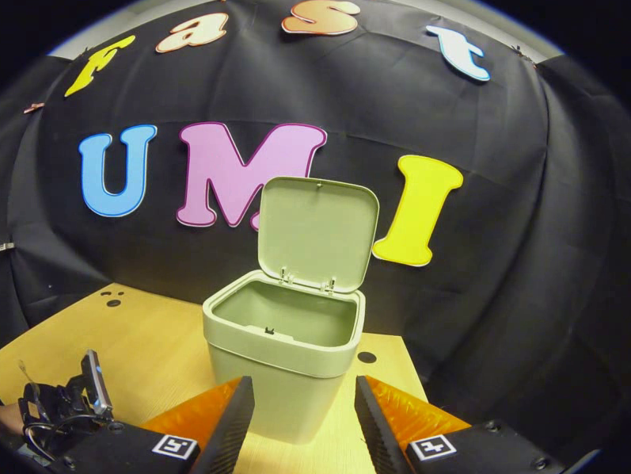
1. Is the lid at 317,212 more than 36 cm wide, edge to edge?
No.
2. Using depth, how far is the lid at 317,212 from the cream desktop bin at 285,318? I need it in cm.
24.3 cm.
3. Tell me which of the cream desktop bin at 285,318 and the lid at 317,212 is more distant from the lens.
The cream desktop bin.
